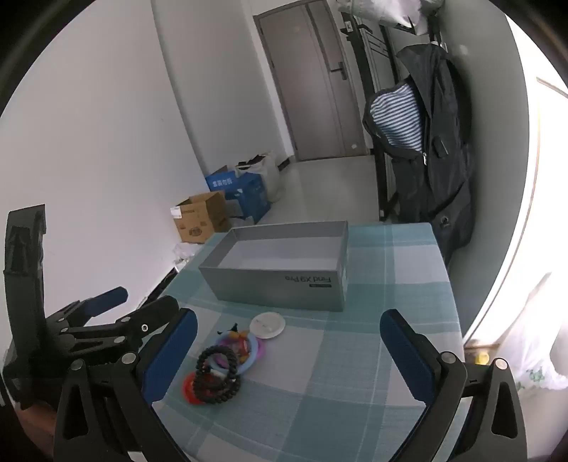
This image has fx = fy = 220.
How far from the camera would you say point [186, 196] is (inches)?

47.1 inches

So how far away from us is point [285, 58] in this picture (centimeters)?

175.9 centimeters

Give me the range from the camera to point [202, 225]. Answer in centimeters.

103.8 centimeters

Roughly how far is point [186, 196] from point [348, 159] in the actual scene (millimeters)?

1743 millimeters

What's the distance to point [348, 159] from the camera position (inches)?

86.6 inches

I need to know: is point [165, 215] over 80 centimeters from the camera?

yep

